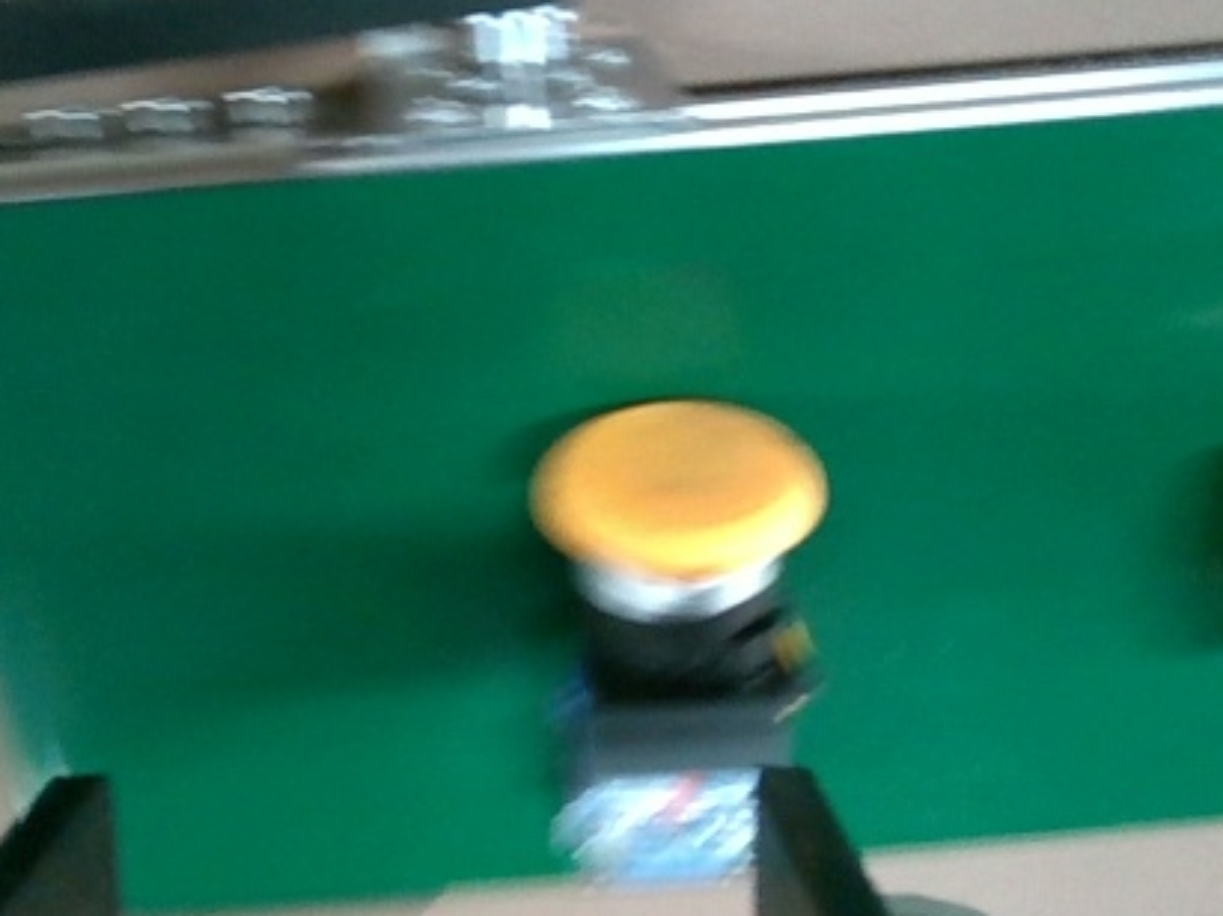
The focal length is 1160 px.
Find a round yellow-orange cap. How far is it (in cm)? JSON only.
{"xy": [691, 489], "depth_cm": 17.8}
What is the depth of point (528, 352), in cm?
17.9
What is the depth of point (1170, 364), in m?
0.184
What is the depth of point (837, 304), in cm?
17.8
